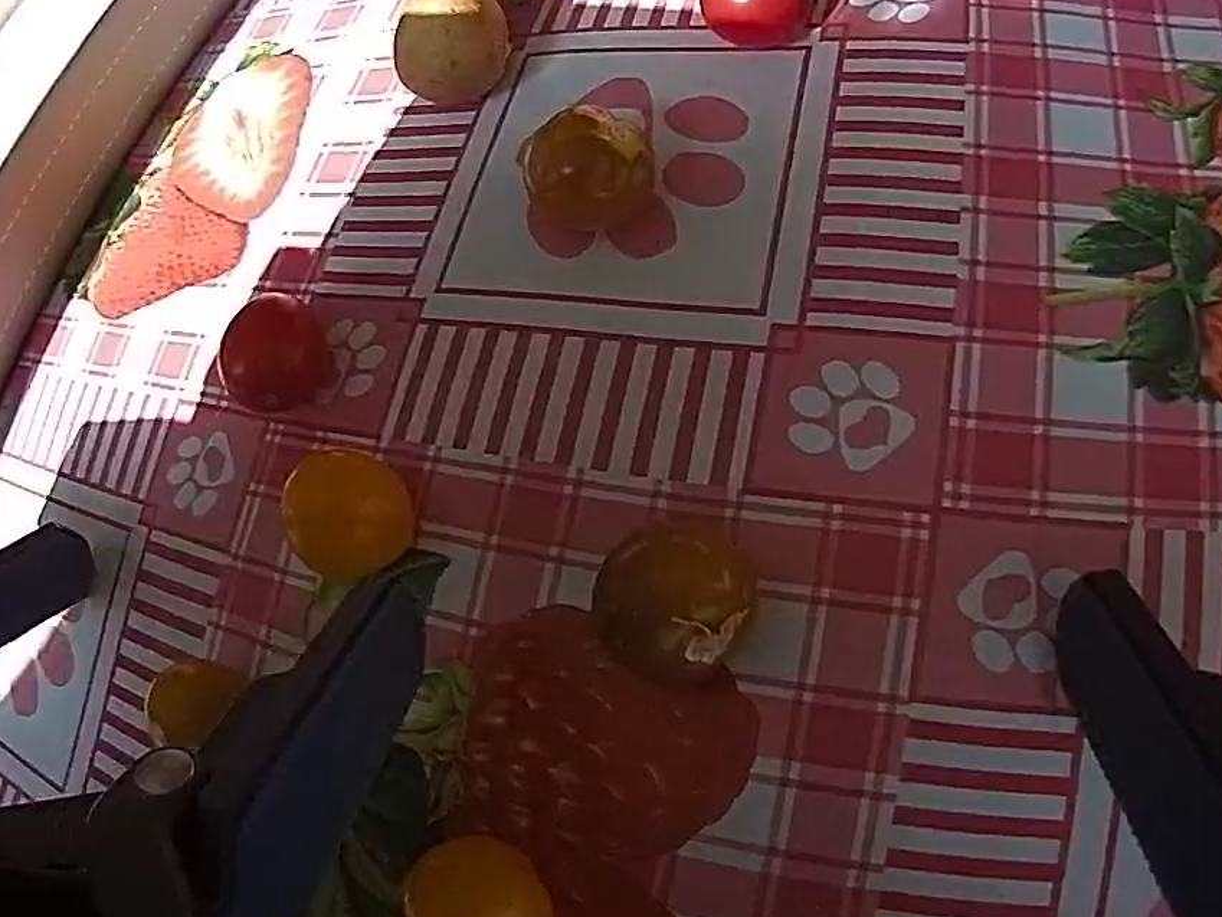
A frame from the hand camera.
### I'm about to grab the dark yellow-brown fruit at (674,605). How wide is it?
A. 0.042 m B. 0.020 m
B

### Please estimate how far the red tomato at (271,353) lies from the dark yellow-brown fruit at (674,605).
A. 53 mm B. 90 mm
B

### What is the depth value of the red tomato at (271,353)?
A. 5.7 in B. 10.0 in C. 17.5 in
A

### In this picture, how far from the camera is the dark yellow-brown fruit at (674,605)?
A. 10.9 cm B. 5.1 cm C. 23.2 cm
A

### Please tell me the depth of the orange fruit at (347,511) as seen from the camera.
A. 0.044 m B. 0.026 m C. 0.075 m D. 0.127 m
D

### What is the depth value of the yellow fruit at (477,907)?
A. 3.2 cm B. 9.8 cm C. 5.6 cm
B

